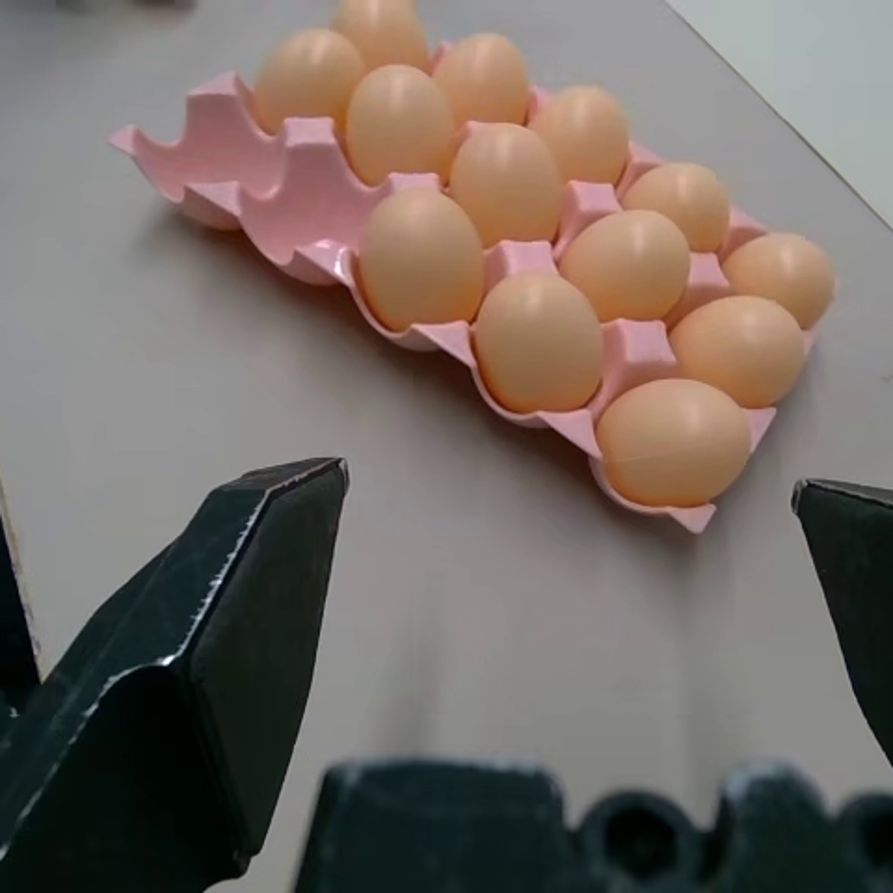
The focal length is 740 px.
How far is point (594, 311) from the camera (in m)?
0.229
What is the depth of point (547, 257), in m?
0.246
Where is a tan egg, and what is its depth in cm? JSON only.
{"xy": [417, 250], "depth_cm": 22.0}
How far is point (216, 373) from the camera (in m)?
0.228
